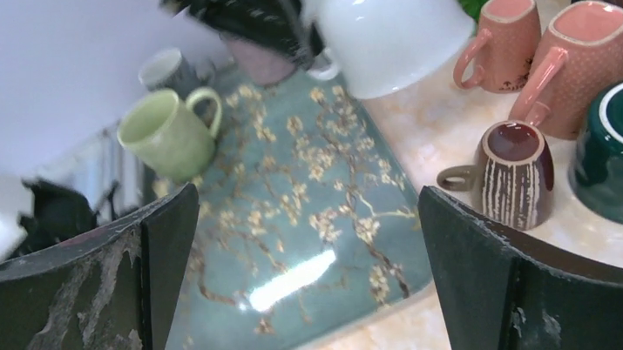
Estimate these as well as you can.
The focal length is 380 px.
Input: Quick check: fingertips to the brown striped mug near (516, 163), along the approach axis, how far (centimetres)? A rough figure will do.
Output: ~8cm
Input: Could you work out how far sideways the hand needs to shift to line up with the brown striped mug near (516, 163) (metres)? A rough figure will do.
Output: Right: 0.14m
